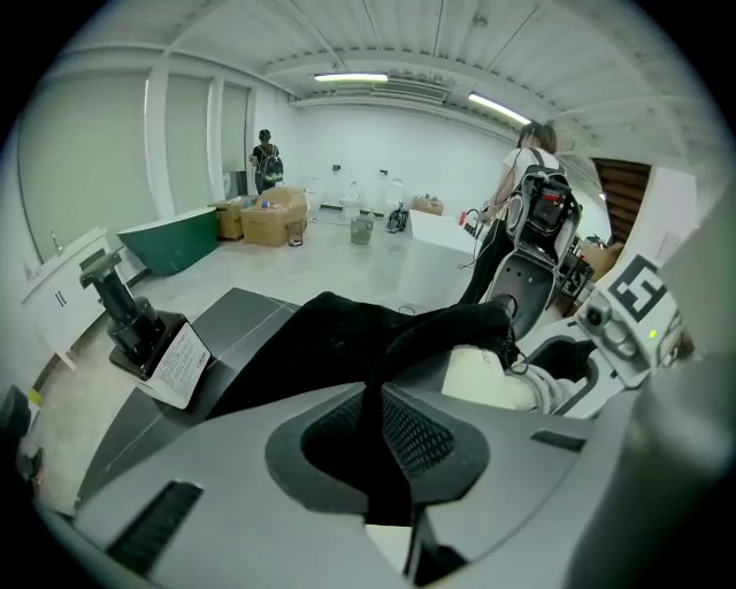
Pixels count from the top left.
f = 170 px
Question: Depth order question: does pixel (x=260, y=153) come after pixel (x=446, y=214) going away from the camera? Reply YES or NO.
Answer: NO

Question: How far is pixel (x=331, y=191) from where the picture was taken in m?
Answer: 3.86 m

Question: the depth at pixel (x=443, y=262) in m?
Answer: 1.33 m

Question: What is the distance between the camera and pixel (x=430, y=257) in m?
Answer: 1.32 m

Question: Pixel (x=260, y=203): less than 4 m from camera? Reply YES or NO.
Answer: YES

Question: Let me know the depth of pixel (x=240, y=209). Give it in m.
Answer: 1.83 m

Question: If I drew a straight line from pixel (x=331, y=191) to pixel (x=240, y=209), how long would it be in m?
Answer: 2.60 m

